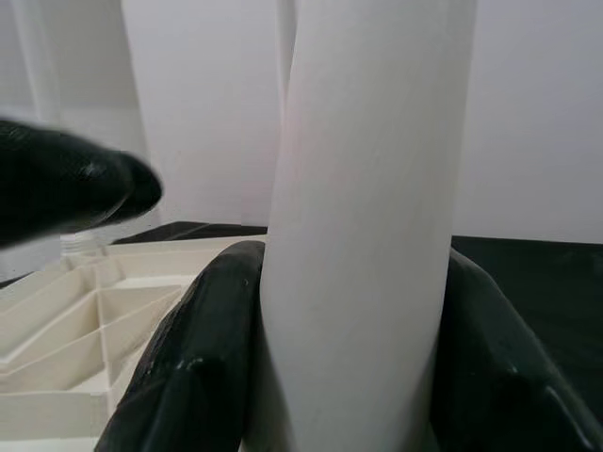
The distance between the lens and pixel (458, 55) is 6 cm.
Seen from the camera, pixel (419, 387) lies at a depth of 6 cm.
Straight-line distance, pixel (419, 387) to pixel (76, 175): 10 cm.
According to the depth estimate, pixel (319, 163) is 6 cm from the camera.
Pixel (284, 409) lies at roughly 6 cm from the camera.
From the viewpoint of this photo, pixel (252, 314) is 6 cm away.
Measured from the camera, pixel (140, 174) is 12 cm away.
